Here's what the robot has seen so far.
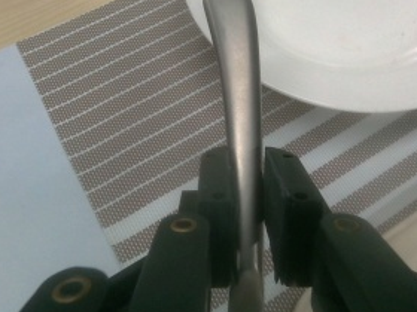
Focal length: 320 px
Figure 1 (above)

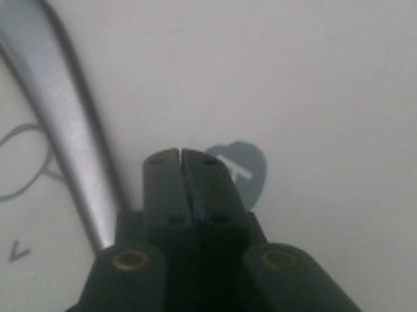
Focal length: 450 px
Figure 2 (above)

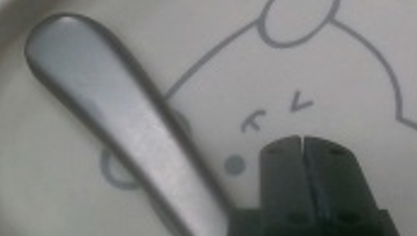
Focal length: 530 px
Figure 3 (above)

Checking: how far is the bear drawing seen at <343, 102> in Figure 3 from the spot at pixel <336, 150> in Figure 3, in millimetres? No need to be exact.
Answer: About 24 millimetres apart.
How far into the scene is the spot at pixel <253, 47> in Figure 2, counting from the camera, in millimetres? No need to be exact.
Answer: Estimated at 129 millimetres.
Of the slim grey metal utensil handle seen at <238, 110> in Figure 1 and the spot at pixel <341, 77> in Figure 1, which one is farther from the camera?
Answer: I think the spot at pixel <341, 77> in Figure 1.
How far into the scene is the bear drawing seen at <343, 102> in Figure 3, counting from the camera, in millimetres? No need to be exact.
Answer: I'd say 116 millimetres.
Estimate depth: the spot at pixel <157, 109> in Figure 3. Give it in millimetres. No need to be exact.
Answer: About 115 millimetres.
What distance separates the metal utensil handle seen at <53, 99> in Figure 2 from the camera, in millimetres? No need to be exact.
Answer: Approximately 110 millimetres.
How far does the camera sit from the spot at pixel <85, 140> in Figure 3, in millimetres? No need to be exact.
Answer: Around 117 millimetres.
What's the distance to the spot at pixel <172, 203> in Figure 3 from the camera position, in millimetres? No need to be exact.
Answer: Maybe 111 millimetres.
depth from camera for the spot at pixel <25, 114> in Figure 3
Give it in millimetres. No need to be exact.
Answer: Its depth is about 119 millimetres.
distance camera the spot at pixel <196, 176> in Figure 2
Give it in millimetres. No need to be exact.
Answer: 90 millimetres.
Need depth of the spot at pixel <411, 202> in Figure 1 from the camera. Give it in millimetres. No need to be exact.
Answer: Estimated at 183 millimetres.
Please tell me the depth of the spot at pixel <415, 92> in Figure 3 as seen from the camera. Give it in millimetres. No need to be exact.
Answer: 115 millimetres.
